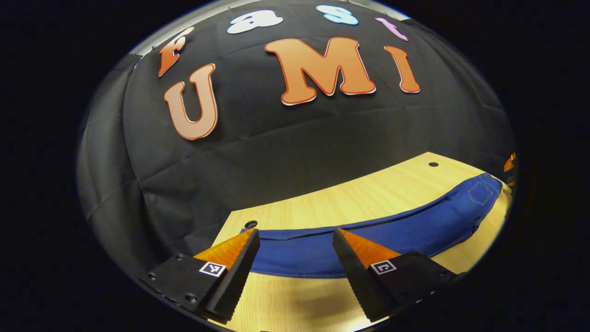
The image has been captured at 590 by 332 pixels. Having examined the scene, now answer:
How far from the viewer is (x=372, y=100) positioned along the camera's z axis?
45.9cm

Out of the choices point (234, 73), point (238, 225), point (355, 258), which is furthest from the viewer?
point (238, 225)

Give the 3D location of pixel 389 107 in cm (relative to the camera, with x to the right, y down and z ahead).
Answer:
(39.4, -28.9, 47.0)

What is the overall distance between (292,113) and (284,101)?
59 mm

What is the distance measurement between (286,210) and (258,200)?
0.160 meters

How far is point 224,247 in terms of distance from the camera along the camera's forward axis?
0.098 metres

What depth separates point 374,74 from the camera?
1.310 ft

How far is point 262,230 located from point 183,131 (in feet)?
1.855

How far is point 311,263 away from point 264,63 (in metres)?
0.699

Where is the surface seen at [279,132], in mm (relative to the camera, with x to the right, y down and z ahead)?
(-56, -150, 518)

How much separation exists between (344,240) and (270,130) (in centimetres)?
47.9

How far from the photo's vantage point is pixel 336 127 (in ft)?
1.701

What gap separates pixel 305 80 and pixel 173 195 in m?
0.822

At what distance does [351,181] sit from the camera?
0.647 m

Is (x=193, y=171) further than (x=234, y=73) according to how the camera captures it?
Yes

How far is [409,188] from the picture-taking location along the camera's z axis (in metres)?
0.426

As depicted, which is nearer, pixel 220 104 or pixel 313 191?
pixel 220 104

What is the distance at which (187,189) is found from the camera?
57.3 centimetres

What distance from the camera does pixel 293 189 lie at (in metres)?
0.651

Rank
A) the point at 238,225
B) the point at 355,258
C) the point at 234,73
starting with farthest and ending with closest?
the point at 238,225, the point at 234,73, the point at 355,258

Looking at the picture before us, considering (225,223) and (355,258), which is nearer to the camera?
(355,258)

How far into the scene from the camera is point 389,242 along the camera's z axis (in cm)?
26.4

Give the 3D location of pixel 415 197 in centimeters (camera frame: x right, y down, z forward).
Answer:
(41.3, 10.9, 37.2)
